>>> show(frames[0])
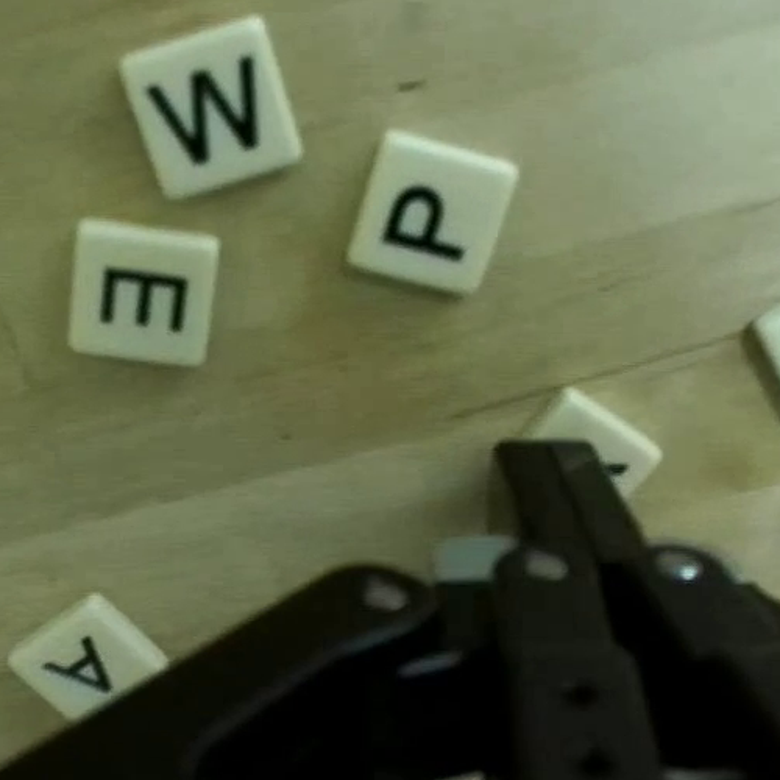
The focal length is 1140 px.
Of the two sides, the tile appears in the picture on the left.
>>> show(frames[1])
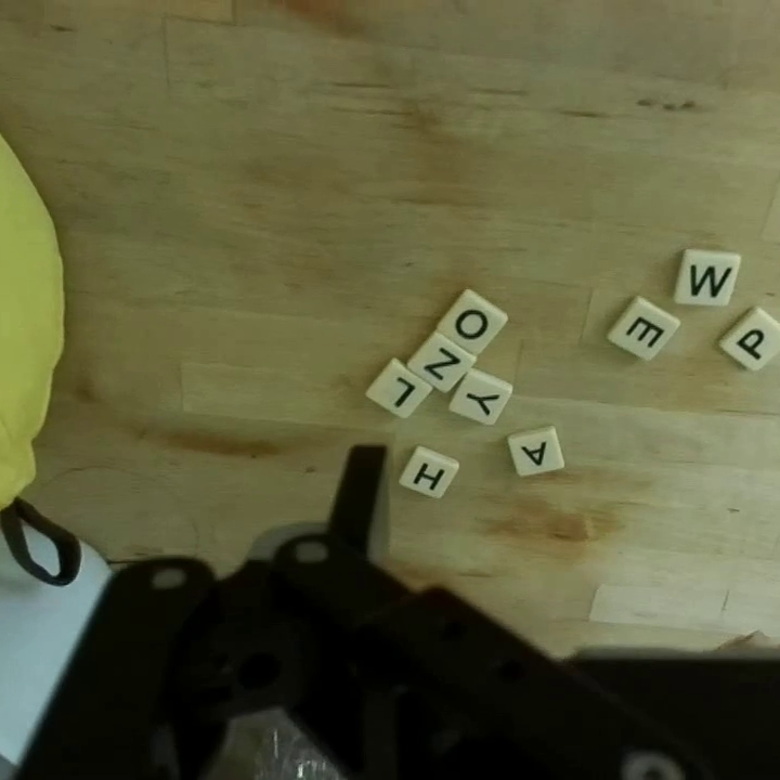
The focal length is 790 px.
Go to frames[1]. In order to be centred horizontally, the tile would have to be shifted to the left.
